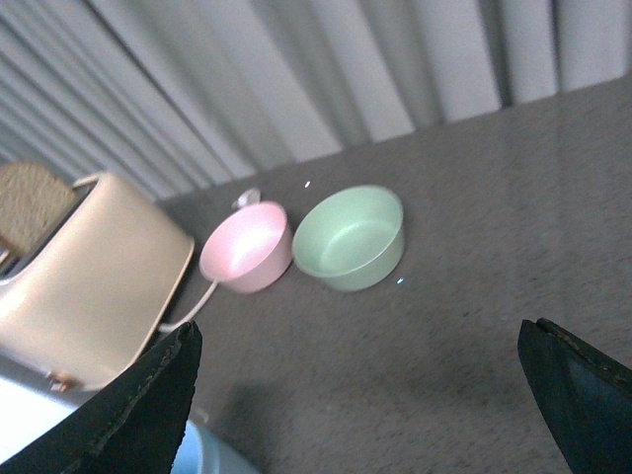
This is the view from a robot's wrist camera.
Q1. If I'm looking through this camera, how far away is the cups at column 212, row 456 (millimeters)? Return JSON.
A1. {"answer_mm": 242}

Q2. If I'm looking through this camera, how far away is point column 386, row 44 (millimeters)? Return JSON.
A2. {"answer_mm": 476}

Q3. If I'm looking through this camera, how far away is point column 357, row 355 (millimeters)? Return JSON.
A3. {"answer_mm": 346}

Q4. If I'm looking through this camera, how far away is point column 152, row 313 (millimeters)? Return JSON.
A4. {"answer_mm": 477}

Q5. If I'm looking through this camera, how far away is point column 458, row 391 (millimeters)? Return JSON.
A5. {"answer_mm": 289}

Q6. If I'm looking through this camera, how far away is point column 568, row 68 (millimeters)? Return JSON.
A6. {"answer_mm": 447}

